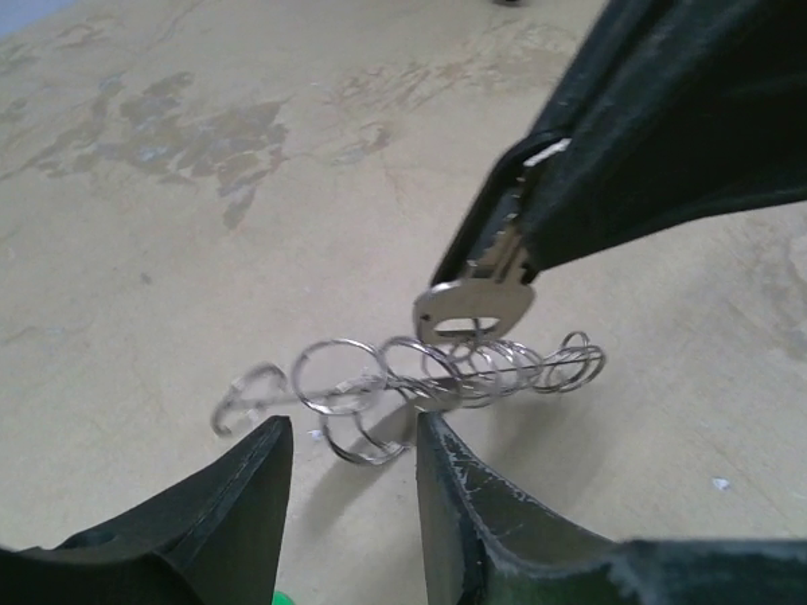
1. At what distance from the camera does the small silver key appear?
117 millimetres
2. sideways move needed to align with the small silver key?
25 millimetres right
